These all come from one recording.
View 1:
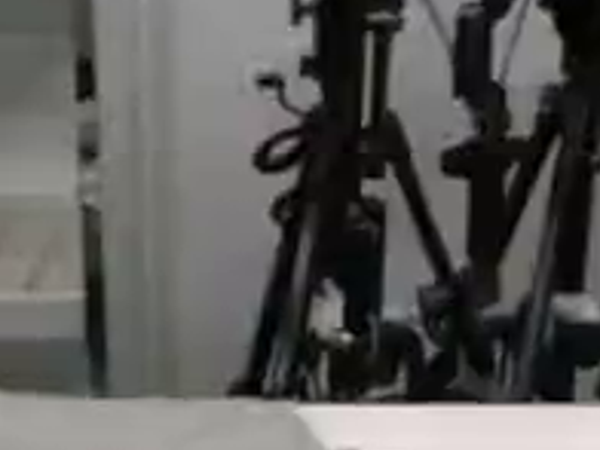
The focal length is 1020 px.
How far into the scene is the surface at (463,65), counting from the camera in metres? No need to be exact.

Roughly 1.04 metres from the viewpoint.

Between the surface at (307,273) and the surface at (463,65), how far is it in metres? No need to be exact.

~0.26 metres

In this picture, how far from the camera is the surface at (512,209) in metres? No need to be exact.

It's roughly 1.09 metres from the lens.

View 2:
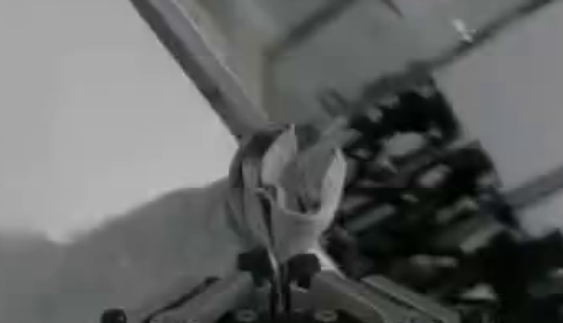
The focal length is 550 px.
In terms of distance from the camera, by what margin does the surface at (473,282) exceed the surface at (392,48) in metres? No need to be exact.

About 0.53 metres further away.

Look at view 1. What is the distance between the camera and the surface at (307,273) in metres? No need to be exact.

Approximately 1.04 metres.

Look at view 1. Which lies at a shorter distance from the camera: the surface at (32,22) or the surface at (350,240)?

The surface at (350,240), by the look of it.

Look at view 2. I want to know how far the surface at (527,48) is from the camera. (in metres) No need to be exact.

The surface at (527,48) sits about 1.71 metres away.

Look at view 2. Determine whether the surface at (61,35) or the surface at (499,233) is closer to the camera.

The surface at (61,35) sits closer.

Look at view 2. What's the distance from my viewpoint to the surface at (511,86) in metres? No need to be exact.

That's 1.78 metres.

